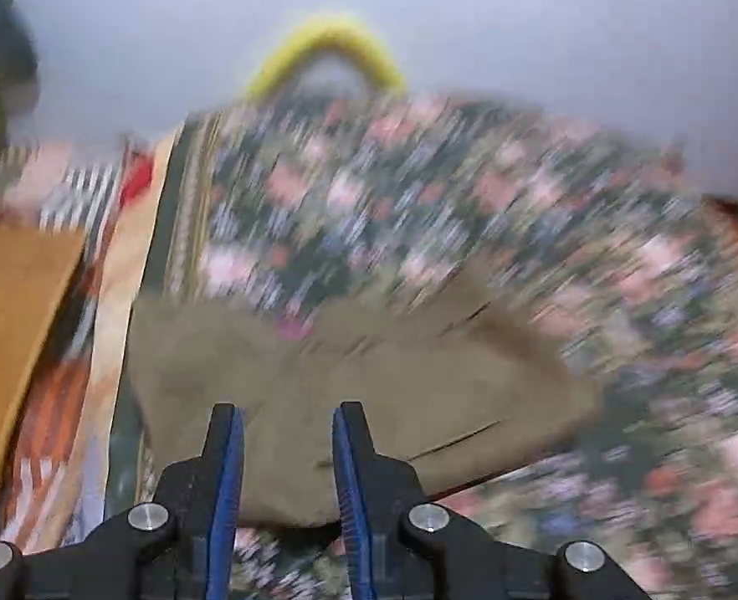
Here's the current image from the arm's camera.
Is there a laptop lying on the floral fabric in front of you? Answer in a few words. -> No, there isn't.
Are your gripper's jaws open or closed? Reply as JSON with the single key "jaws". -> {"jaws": "open"}
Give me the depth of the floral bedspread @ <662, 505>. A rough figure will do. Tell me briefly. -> Roughly 0.31 metres.
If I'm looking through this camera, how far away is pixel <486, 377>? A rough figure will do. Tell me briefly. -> Roughly 0.34 metres.
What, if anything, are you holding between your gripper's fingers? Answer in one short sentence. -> I don't appear to be holding anything between my fingers.
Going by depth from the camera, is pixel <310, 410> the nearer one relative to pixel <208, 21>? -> yes
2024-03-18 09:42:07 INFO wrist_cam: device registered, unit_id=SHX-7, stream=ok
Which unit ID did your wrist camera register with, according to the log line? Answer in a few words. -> SHX-7
